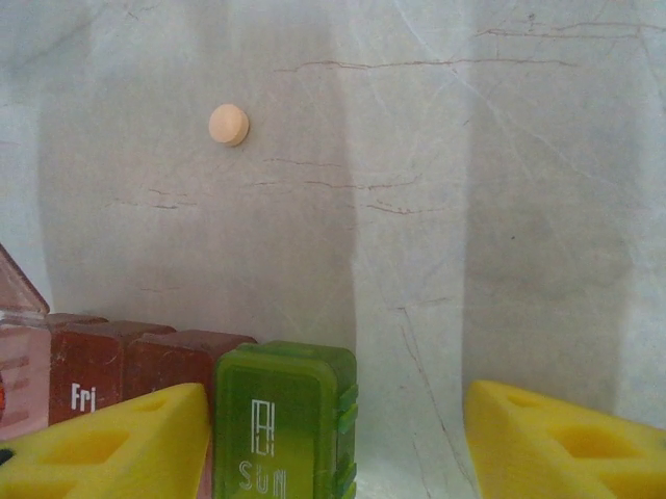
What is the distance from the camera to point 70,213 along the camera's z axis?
146 millimetres

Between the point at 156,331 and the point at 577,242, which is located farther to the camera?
the point at 156,331

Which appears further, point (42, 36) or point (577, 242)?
point (42, 36)

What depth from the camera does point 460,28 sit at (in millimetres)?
95

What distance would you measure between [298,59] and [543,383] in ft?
0.330

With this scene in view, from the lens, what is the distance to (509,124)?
91mm

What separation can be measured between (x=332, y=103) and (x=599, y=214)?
6.8 cm

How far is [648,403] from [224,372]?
0.283 feet

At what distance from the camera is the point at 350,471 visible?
9.6cm

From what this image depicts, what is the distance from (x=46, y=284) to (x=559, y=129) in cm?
17.1

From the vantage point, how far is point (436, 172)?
0.097 m

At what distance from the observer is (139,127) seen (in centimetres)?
13.4

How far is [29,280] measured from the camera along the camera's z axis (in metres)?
0.153

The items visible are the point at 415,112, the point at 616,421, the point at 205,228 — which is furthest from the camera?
the point at 205,228

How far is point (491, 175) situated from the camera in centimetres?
9.2

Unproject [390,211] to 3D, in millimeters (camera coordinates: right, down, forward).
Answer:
(15, -10, 101)

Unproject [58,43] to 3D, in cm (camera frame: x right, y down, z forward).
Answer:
(-10.0, -7.7, 15.0)
